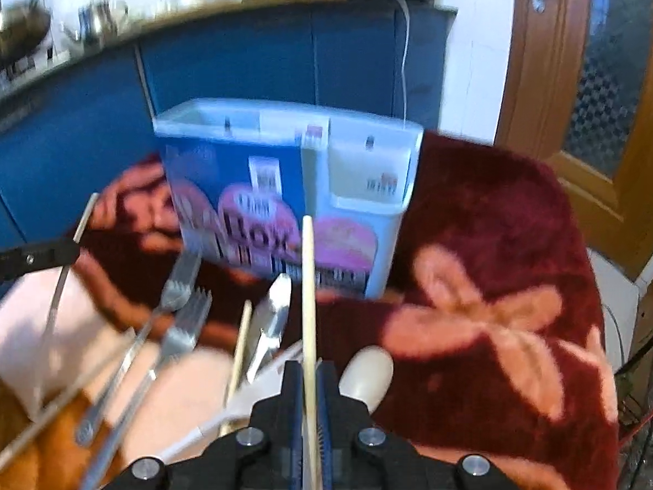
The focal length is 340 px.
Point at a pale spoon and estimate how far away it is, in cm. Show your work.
Location: (366, 377)
Endpoints: (348, 363), (388, 388)
Span in the image = √((388 - 348)² + (388 - 363)²) = 47 px
Physical span ≈ 2.9 cm
Depth = focal length × physical span / span in the image = 340 × 2.9 / 47 = 21.0 cm
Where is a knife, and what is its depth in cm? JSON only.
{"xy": [272, 322], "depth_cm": 22.7}
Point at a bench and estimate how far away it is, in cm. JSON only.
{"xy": [499, 245], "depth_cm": 27.2}
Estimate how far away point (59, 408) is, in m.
0.193
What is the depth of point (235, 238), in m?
0.248
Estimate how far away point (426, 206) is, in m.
0.315
